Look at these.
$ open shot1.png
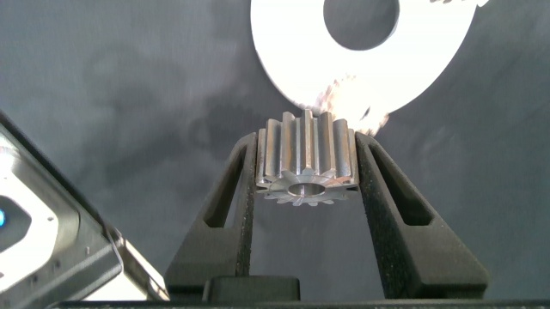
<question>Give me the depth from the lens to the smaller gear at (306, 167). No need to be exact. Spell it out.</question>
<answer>ten centimetres</answer>
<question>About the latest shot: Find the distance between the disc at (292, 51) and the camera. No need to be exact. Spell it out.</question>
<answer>nineteen centimetres</answer>
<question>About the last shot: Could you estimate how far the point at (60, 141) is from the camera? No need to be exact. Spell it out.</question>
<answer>twenty-two centimetres</answer>
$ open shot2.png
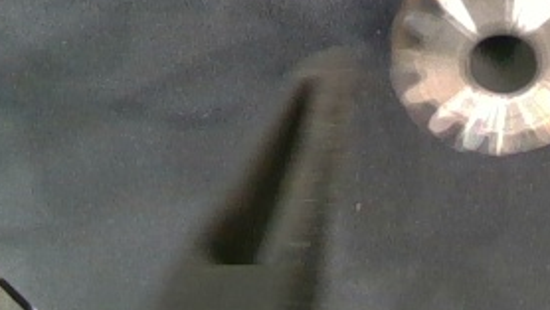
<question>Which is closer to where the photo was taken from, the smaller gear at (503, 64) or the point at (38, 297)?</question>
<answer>the smaller gear at (503, 64)</answer>
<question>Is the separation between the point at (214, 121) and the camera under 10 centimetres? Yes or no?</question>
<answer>no</answer>
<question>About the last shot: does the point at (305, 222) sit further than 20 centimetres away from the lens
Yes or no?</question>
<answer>no</answer>
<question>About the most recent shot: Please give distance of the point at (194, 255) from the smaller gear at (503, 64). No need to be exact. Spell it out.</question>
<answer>six centimetres</answer>
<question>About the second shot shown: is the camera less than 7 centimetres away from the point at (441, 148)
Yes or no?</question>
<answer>no</answer>
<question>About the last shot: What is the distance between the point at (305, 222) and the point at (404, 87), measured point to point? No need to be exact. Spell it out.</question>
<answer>four centimetres</answer>
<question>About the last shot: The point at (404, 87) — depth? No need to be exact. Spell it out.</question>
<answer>twelve centimetres</answer>
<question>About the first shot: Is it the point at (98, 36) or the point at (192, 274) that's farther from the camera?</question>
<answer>the point at (98, 36)</answer>
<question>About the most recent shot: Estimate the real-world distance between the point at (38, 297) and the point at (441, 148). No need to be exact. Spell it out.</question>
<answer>fourteen centimetres</answer>
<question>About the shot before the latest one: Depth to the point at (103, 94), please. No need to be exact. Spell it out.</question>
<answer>twenty-one centimetres</answer>
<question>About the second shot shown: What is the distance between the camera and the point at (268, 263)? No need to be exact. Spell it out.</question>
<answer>eight centimetres</answer>
